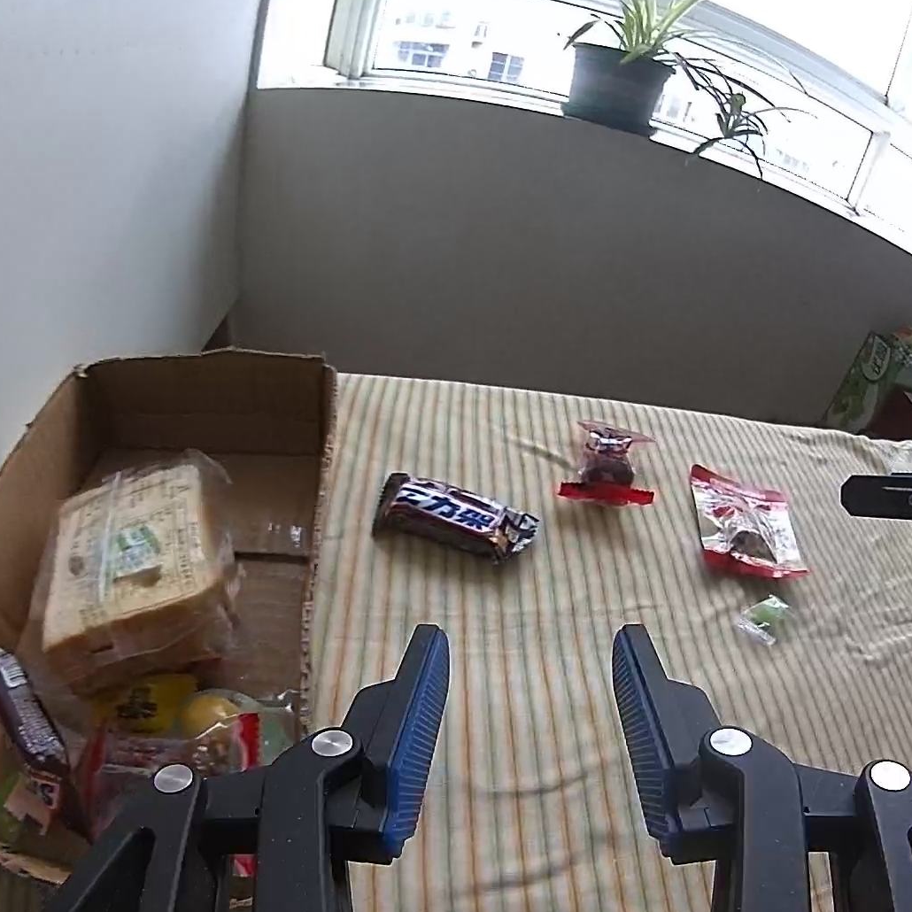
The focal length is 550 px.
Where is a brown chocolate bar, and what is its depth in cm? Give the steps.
Position in the image: (440, 512)
Edge pixels: (379, 500), (534, 536)
Span in pixels = √((534 − 379)² + (536 − 500)²) = 159 px
Actual span ≈ 8.4 cm
Distance = focal length × actual span / span in pixels = 550 × 8.4 / 159 = 29.1 cm
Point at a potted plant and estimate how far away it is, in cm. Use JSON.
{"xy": [617, 84], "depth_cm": 58.3}
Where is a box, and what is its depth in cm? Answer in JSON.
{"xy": [258, 412], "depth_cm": 28.2}
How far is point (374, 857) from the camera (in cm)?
6.5
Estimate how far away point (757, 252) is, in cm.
76.9
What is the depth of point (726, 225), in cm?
73.2
